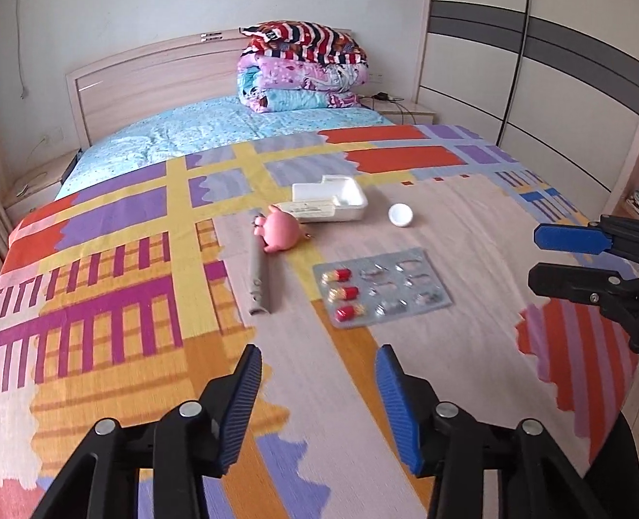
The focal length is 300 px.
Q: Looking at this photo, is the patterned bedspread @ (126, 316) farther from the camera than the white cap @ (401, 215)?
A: no
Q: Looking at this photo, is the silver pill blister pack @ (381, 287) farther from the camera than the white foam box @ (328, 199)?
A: no
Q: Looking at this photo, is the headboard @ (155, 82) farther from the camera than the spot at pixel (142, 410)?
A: yes
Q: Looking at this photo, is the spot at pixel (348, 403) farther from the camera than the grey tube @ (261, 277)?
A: no
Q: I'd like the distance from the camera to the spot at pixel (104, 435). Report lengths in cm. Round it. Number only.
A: 5
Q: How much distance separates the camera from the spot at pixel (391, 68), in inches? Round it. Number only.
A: 73
